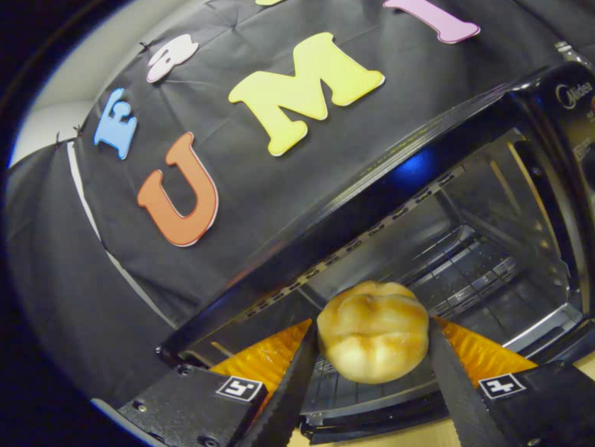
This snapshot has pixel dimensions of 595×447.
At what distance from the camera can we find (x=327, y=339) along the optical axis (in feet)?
0.41

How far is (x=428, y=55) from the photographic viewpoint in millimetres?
418

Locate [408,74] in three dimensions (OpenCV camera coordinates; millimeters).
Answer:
(237, -423, 453)

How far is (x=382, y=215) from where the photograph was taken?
85mm

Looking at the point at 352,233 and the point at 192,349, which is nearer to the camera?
the point at 352,233

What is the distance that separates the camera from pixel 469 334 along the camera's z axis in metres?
0.09

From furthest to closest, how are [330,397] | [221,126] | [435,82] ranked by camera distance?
1. [221,126]
2. [435,82]
3. [330,397]

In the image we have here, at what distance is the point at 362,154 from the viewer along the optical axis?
0.54 metres

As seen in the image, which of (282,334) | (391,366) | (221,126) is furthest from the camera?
(221,126)

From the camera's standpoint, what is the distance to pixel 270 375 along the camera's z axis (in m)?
0.09

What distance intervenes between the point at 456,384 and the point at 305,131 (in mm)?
605

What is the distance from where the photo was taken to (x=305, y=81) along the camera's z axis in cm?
54.3

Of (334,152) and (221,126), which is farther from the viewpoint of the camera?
(221,126)

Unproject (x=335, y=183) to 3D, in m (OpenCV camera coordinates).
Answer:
(0.086, -0.108, 0.568)

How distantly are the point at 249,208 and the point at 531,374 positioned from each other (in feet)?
2.11

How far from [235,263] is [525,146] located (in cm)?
69.9

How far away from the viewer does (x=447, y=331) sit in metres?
0.10

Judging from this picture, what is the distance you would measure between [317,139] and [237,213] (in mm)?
296

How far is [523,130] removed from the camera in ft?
0.20

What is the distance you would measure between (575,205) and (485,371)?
0.10 metres

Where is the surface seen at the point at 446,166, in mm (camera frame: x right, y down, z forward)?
(51, -24, 74)

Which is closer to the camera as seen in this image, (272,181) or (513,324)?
(513,324)

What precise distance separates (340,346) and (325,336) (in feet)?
0.05
